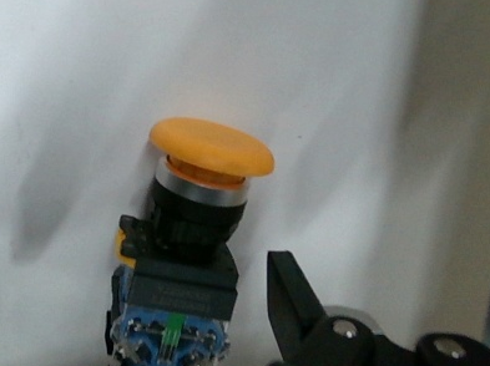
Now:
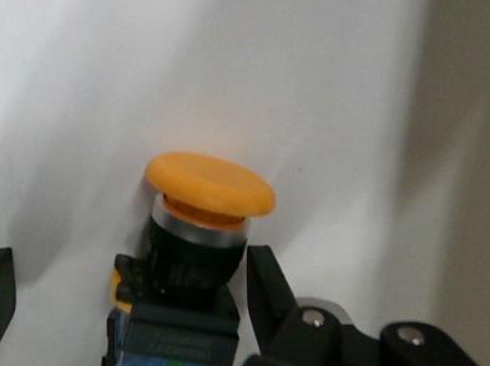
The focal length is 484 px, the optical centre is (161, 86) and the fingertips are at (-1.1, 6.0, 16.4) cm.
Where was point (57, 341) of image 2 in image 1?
[64, 296]
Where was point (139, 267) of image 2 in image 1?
[142, 227]
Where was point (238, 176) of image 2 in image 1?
[239, 140]
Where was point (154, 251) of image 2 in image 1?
[158, 209]
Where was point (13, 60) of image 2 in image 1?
[23, 27]
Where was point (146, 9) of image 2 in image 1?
out of view
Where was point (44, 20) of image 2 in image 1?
out of view
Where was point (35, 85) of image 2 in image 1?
[44, 52]
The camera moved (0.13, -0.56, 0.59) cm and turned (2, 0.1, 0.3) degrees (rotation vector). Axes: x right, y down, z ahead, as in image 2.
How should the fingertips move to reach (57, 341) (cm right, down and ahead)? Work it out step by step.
Match in image 1: (64, 296)
Lens distortion: small
Without the rotation = (64, 296) rotated by (-2, -0.1, -0.3) degrees = (63, 317)
Shift in y = 317 − 341 = -24 px
Pixels from centre = 317 − 86 = 231 px
Depth = (focal length × move down − pixels from centre × move ahead) / shift = (484 × (-0.56) − 231 × 0.59) / (-24) = (-271.04 − 136.29) / (-24) = -407.33 / (-24) = 17.0 cm
Right of the camera ≈ -3.7 cm
Down from the camera ≈ 9.1 cm
Offset = (right, down, depth) − fingertips = (-3.7, 9.1, 17.0) − (-1.1, 6.0, 16.4) = (-2.6, 3.1, 0.6) cm
Between the fingers? no
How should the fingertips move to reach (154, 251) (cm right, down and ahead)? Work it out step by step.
Match in image 1: (158, 209)
Lens distortion: small
Without the rotation = (158, 209) rotated by (-2, -0.1, -0.3) degrees = (158, 227)
Shift in y = 227 − 251 = -24 px
Pixels from centre = 227 − 86 = 141 px
Depth = (focal length × move down − pixels from centre × move ahead) / shift = (484 × (-0.56) − 141 × 0.59) / (-24) = (-271.04 − 83.19) / (-24) = -354.23 / (-24) = 14.8 cm
Right of the camera = (x − centre x) × depth / focal length = (154 − 161) × 14.8 / 484 = -0.2 cm
Down from the camera = (y − centre y) × depth / focal length = (251 − 86) × 14.8 / 484 = 5.0 cm
Offset = (right, down, depth) − fingertips = (-0.2, 5.0, 14.8) − (-1.1, 6.0, 16.4) = (0.9, -1.0, -1.6) cm
Between the fingers? maybe
